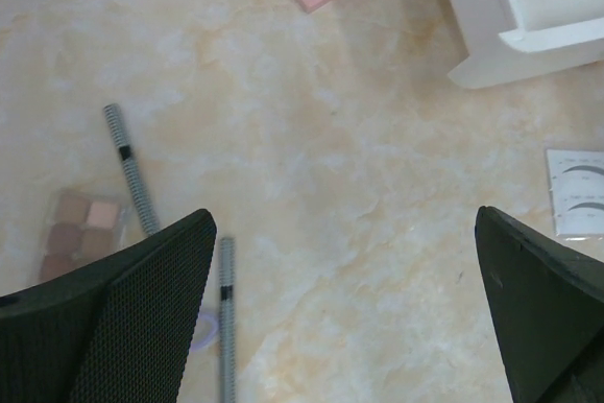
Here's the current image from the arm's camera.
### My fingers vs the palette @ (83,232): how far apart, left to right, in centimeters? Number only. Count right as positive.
-19.0

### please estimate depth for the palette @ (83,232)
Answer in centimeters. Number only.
32.6

